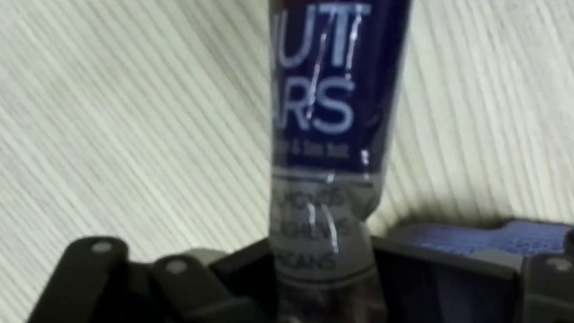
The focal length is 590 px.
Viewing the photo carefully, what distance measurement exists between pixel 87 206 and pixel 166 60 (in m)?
0.071

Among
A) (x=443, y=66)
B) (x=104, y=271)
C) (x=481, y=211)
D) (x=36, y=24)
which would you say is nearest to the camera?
(x=104, y=271)

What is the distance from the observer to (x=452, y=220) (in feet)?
0.858

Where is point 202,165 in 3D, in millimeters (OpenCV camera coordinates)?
(-34, 1, 237)

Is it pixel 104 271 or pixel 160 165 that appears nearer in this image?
pixel 104 271

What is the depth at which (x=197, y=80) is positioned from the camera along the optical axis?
22.2 centimetres

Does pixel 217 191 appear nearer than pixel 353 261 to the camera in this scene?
No

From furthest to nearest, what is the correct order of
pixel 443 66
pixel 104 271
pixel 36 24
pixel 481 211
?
pixel 481 211 > pixel 443 66 > pixel 36 24 > pixel 104 271

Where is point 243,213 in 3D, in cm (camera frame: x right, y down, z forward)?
(-1.9, 2.2, 24.8)

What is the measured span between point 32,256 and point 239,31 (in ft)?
0.427

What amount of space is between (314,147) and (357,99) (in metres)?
0.013

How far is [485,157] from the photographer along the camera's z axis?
0.826 ft

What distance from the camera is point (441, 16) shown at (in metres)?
0.226

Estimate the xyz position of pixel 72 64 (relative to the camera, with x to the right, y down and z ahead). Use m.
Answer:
(-0.080, -0.036, 0.213)

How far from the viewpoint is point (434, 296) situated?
14.0cm

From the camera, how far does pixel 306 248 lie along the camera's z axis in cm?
13.2

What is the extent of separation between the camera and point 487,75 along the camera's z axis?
237 mm

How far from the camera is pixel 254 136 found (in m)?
0.235

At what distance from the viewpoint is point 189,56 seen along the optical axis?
0.218 metres

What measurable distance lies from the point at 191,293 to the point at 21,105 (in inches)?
5.67

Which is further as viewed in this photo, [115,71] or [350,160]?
[115,71]

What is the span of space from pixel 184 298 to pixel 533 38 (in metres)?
0.182
